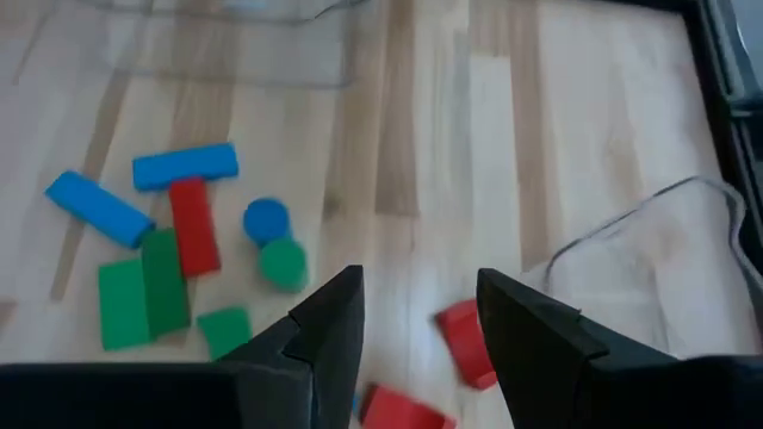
Moving the red bar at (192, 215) the least distance sideways to touch a side border, which border, left or right, would it touch?
Answer:
left
If the robot clears objects from left to right in the image, which does it pick first, the red bar or the red arch block at (457, 319)?
Answer:
the red bar
Interpolating halfway from the red arch block at (457, 319) toward the green block at (223, 323), is the new point to the right or left of where you started?
Answer:
left
